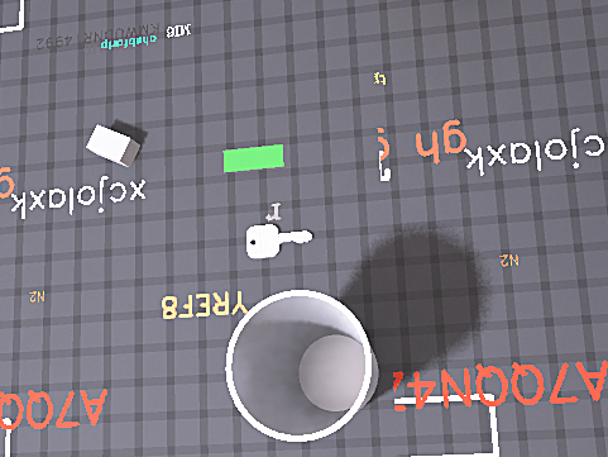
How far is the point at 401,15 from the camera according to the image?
601 millimetres

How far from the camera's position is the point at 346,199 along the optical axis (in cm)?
58.3

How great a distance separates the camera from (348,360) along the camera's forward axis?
1.830 ft

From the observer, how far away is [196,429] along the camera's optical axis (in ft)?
1.883

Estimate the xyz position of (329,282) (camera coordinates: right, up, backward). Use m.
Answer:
(0.017, -0.036, -0.574)

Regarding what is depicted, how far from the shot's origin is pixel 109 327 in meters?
0.601

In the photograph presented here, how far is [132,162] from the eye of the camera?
2.038 ft

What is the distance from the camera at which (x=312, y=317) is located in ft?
1.673

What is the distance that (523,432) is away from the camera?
1.740ft

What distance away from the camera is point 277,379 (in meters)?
0.523
